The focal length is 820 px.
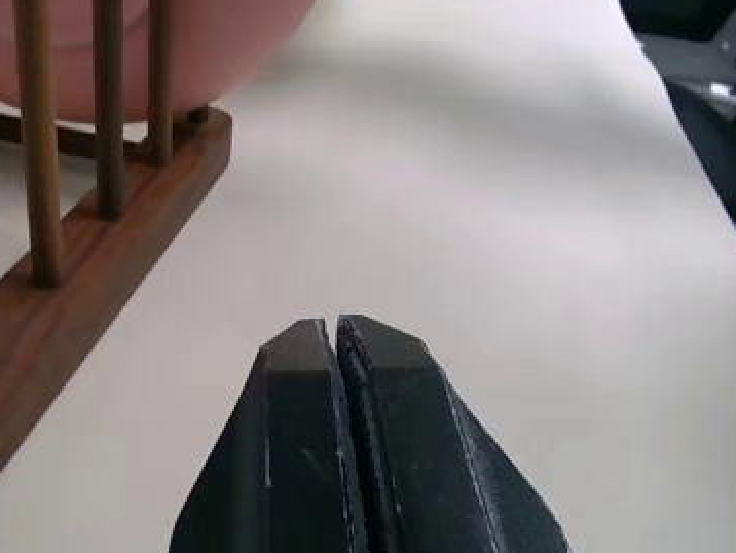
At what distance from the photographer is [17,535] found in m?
0.156

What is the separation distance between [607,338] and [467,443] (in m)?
0.189

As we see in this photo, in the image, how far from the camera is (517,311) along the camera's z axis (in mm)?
255

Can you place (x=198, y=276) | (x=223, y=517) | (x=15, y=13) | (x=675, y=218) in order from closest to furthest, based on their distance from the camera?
(x=223, y=517) < (x=15, y=13) < (x=198, y=276) < (x=675, y=218)

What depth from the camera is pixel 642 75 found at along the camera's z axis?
1.530 feet

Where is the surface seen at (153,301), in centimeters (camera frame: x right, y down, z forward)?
(-6.1, 0.7, 22.6)

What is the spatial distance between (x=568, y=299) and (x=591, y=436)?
0.202ft

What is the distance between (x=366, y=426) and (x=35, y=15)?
125 mm

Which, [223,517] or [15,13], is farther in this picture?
[15,13]

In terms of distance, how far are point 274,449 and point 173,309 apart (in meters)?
0.163

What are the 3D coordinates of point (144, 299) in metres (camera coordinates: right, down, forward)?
(-0.064, 0.007, 0.227)

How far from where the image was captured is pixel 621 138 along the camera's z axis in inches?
15.19

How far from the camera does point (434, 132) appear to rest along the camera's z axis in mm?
355

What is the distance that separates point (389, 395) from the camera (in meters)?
0.077

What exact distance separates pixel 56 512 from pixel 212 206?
5.28 inches

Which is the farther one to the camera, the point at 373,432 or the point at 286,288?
the point at 286,288

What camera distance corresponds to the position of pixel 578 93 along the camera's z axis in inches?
16.75

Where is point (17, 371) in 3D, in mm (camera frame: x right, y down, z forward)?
(-76, 21, 169)

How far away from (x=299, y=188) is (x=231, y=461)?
0.755ft

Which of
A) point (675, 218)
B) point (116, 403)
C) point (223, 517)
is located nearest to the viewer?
point (223, 517)

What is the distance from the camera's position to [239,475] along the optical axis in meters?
0.069

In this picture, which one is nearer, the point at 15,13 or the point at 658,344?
the point at 15,13

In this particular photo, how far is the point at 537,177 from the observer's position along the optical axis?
13.20 inches
